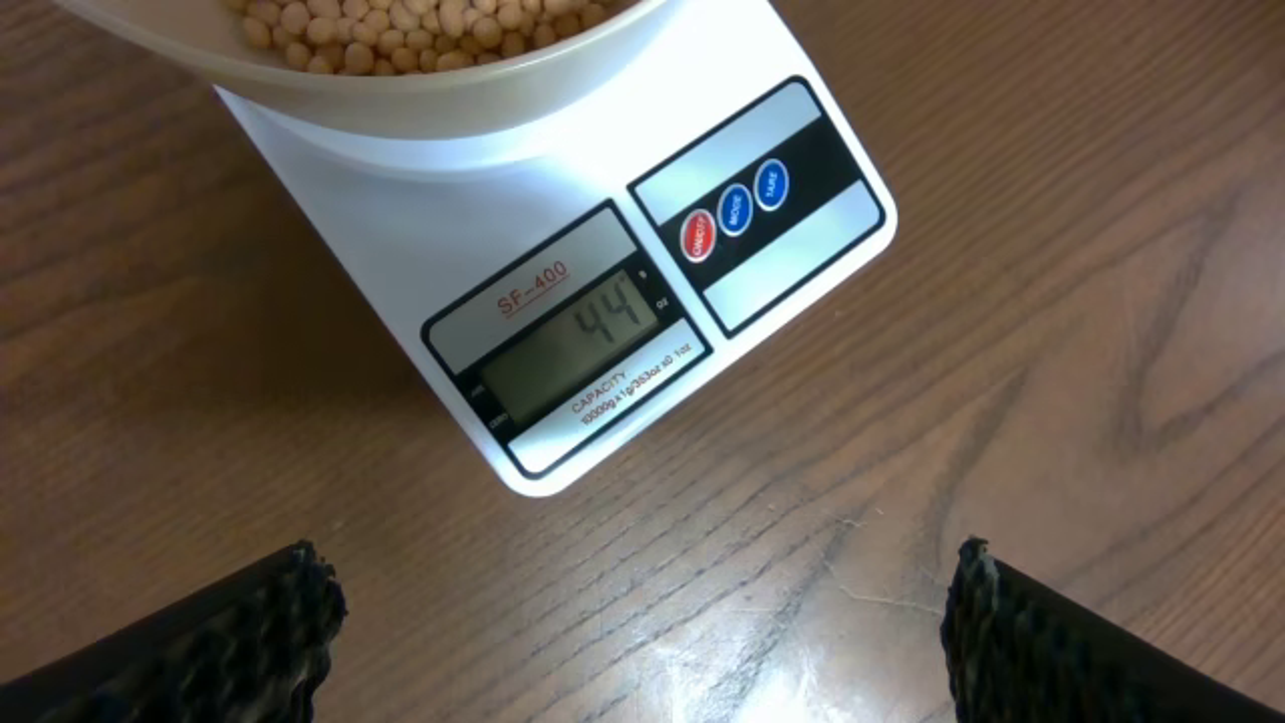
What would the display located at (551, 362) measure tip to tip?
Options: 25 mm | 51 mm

51 mm

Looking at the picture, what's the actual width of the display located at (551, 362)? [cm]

1.9 cm.

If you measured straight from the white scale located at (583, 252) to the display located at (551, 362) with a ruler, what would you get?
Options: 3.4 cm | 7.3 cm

3.4 cm

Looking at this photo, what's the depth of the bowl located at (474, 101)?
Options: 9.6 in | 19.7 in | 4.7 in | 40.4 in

4.7 in

